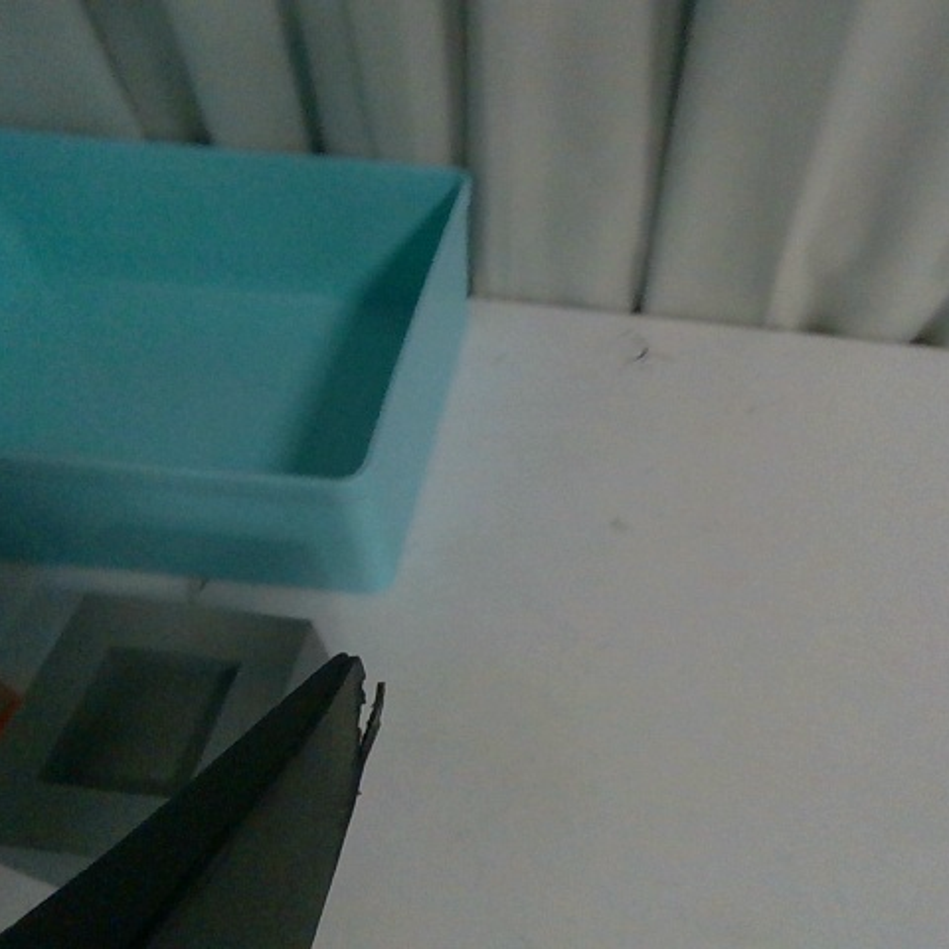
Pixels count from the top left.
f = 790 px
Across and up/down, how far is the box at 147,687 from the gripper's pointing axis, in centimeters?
left by 17.1, then down by 14.0
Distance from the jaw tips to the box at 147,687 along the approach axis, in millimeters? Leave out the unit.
136
